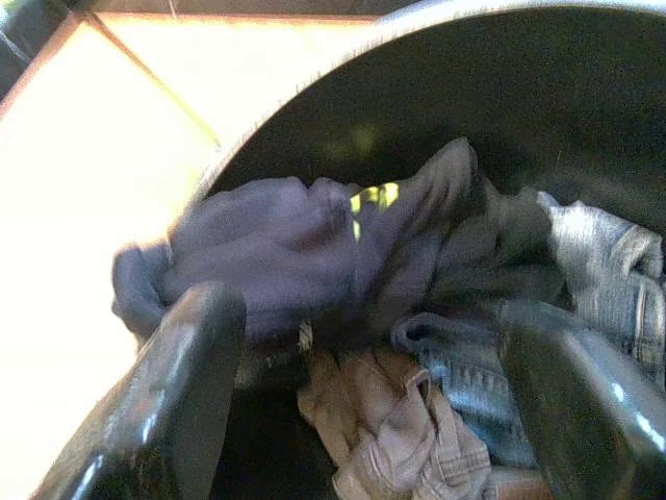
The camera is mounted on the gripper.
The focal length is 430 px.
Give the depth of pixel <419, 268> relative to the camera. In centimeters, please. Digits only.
26.4
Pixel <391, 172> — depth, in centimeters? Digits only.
30.3
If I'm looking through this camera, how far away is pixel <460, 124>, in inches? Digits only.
10.7
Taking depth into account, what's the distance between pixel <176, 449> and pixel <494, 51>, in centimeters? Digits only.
23.0
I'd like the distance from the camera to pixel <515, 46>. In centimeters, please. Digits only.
21.2
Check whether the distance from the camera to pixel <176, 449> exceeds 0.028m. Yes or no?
Yes
